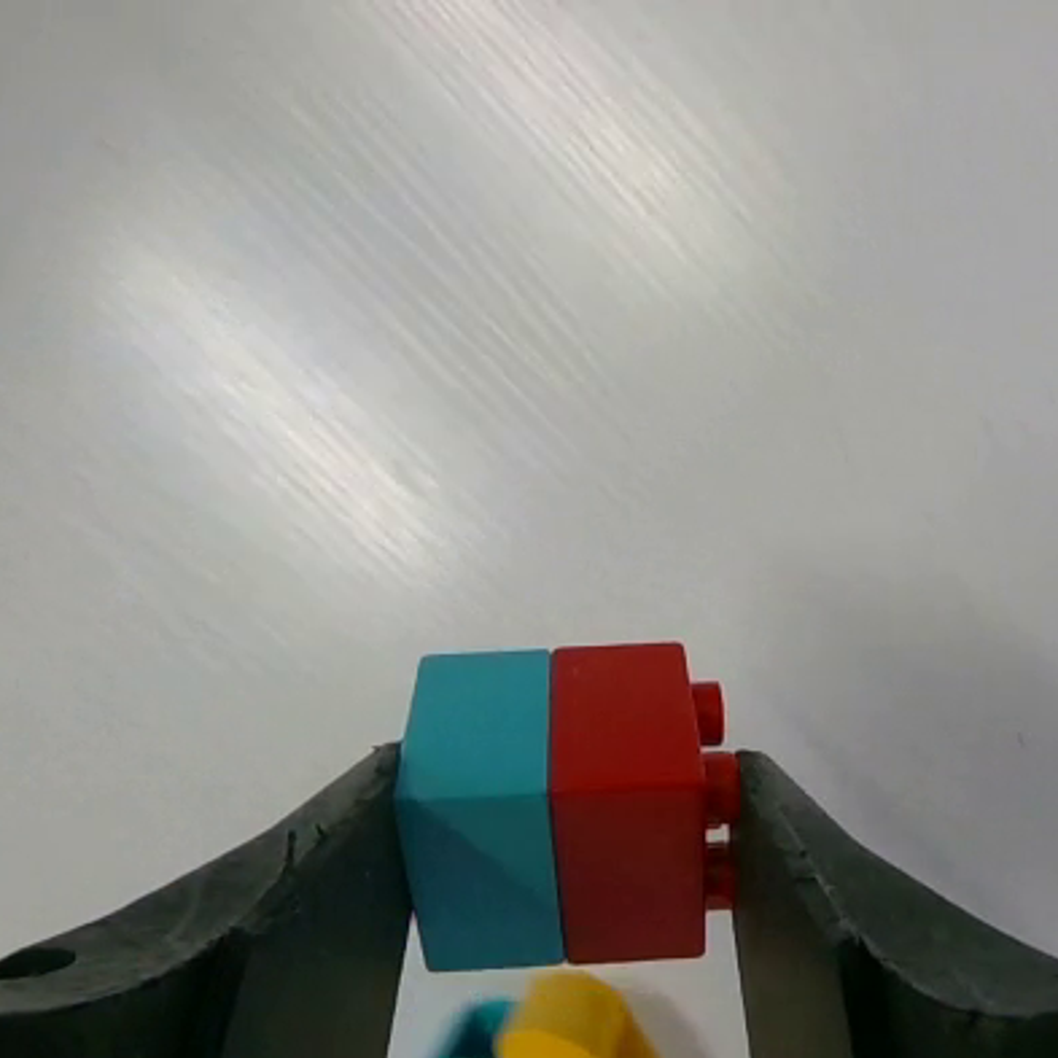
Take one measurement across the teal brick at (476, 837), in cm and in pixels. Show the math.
Actual size ~ 4.2 cm
Edge pixels: (468, 656), (483, 968)
Size in the image = sqrt((483 - 468)**2 + (968 - 656)**2) = 312 px
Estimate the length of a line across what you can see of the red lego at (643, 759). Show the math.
Actual size ~ 4.2 cm
Edge pixels: (643, 644), (643, 957)
Size in the image = 957 - 644 = 313 px
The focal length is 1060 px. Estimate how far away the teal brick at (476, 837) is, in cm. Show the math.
Depth = focal length * actual size / size in the image = 1060 * 4.2 / 312 = 14.3 cm
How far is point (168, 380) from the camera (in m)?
0.262
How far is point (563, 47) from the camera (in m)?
0.233
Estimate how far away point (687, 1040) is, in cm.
27.1
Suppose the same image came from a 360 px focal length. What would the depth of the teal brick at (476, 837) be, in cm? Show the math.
Depth = focal length * actual size / size in the image = 360 * 4.2 / 312 = 4.8 cm
